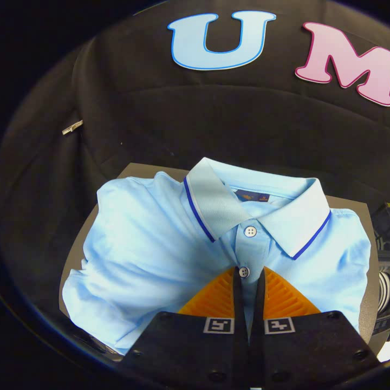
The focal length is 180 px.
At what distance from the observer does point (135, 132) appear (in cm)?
73.3

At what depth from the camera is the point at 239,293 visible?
0.095m

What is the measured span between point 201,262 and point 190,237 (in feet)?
0.101

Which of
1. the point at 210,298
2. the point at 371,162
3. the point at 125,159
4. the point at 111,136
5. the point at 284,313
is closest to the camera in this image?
the point at 284,313

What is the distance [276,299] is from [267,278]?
2.9cm

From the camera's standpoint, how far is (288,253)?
134 millimetres

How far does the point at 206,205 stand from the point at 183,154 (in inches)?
25.40

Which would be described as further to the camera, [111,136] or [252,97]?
[111,136]

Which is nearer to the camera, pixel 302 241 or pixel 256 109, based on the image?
pixel 302 241

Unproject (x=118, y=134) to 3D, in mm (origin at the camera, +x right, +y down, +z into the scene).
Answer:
(-395, -324, 761)

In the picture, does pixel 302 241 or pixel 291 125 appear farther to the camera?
pixel 291 125

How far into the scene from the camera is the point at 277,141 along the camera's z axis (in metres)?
0.580

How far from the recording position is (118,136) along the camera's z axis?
77.3 centimetres

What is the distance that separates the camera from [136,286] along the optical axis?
13.9cm

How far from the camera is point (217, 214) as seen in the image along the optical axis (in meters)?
0.171

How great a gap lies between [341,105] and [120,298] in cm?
72.7

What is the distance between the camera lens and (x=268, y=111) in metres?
0.494

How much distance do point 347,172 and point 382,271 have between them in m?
0.510

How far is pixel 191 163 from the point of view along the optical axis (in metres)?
0.814

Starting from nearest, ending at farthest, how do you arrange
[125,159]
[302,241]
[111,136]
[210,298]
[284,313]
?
[284,313] < [210,298] < [302,241] < [111,136] < [125,159]

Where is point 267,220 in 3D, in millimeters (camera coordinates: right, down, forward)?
(66, 28, 153)

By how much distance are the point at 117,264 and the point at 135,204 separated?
0.078 metres

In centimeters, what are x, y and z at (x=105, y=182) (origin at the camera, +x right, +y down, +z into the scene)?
(-50.9, -8.2, 89.6)
